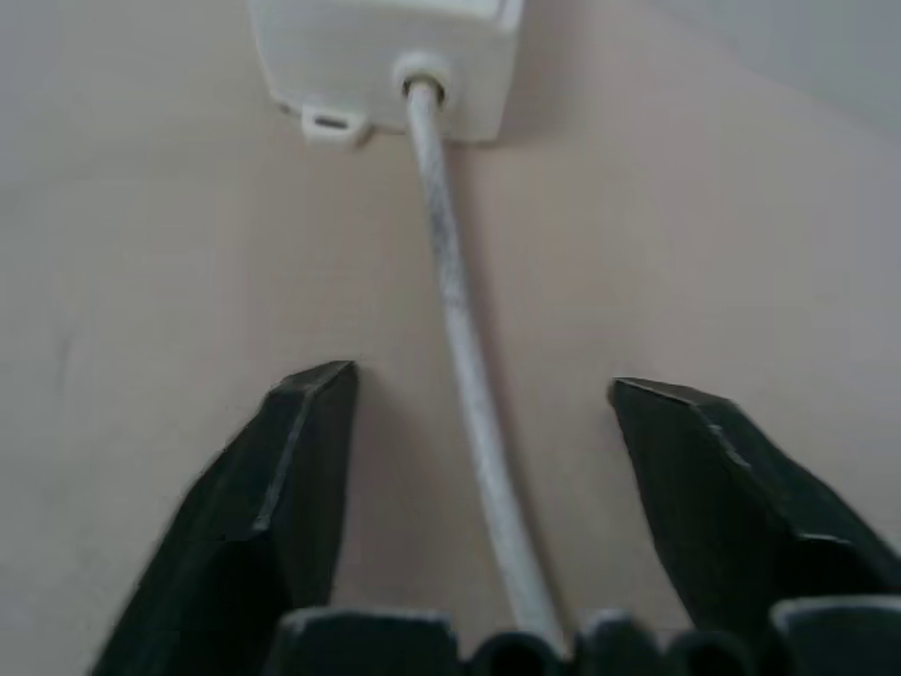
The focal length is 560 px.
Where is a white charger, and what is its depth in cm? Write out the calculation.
Pixel: (342, 59)
Edge pixels: (265, 72), (513, 72)
Apparent span = 513 - 265 = 248 px
True span ≈ 5.7 cm
Distance = focal length · true span / apparent span = 560 · 5.7 / 248 = 12.9 cm
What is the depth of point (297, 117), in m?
0.140
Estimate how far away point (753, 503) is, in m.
0.063
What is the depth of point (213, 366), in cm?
11.3
